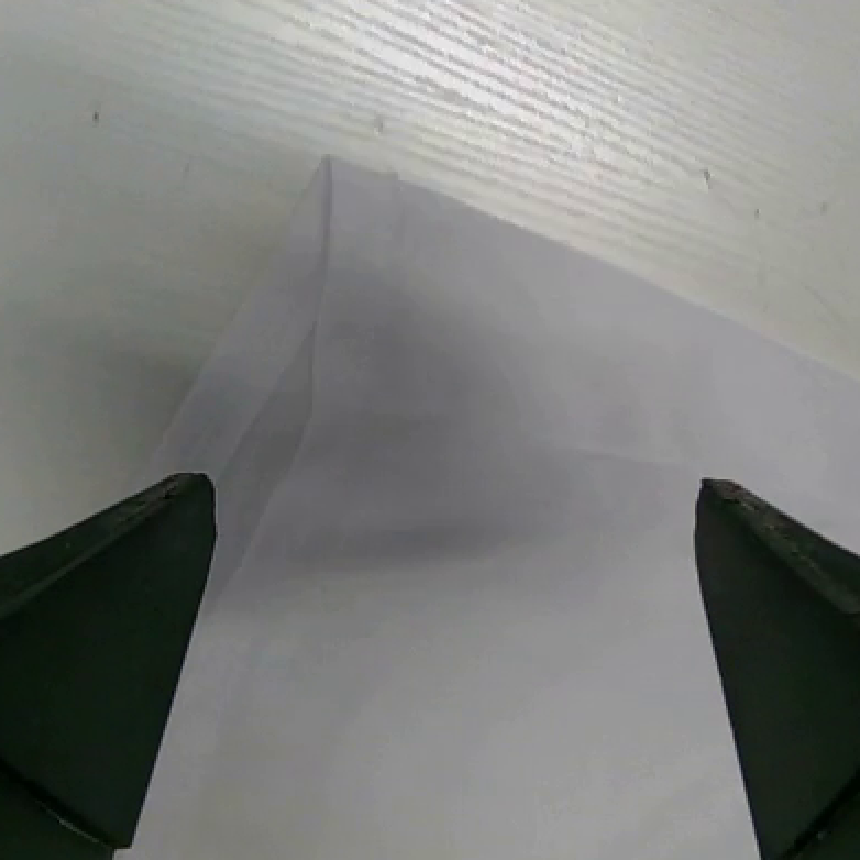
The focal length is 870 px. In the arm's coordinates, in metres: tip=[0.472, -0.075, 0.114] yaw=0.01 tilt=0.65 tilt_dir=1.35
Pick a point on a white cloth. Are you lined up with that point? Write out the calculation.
White cloth: pixel (449, 711)
Spot straight below the gripper: (405, 374)
Gap right in the picture ~ 0.012 m
Gap up in the picture ~ -0.111 m
Picture right, in the arm's axes = (cos(yaw), sin(yaw)) = (cos(0.01), sin(0.01)) = (1.000, 0.010)
Picture up, in the arm's axes = (-sin(yaw), cos(yaw)) = (-0.010, 1.000)
Move = gap right * picture right + gap up * picture up = 0.012 * (1.000, 0.010) + (-0.111) * (-0.010, 1.000) = (0.013, -0.111) m
Target = tip + move = (0.472, -0.075) + (0.013, -0.111) = (0.485, -0.186) m
Length of the move = sqrt(0.013**2 + (-0.111)**2) = 0.112 m
Lined up (within 0.02 m)? 0.112 >= 0.02, so no
